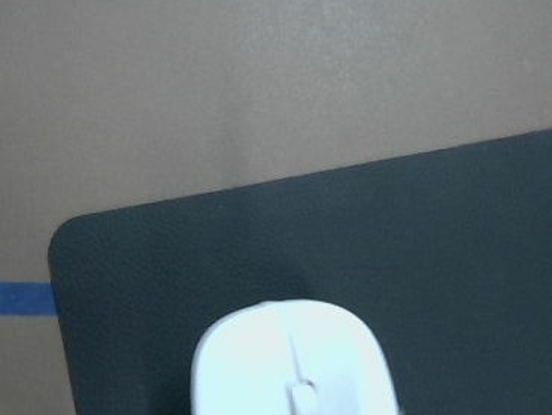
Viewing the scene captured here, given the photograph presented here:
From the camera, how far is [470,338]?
239mm

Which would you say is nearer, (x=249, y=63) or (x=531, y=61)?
(x=249, y=63)

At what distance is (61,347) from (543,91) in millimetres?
193

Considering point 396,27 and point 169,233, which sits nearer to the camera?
point 169,233

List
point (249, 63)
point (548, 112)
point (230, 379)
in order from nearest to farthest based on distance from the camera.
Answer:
point (230, 379), point (249, 63), point (548, 112)

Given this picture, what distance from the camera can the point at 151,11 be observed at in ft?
0.767

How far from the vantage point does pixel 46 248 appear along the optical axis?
21.4 cm

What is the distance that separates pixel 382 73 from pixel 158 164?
8.7 centimetres

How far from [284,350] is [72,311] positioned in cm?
7.6

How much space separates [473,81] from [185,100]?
4.18 inches

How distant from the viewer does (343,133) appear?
0.241m

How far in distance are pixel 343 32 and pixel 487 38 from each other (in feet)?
0.184

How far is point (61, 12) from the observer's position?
227mm

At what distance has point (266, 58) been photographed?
0.787 feet

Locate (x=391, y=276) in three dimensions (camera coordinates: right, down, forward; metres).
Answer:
(0.039, 0.024, 0.236)

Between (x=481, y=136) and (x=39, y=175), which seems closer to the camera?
(x=39, y=175)

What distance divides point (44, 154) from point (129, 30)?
0.051m

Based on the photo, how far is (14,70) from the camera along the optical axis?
221 millimetres

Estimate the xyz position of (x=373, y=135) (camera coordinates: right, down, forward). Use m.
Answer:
(0.034, -0.025, 0.244)

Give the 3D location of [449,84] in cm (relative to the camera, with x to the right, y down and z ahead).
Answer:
(6.3, -4.5, 25.3)

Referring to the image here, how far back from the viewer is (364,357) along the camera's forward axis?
0.176 meters

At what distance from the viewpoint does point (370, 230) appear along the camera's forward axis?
0.779ft

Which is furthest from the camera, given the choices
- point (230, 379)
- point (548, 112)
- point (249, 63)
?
point (548, 112)
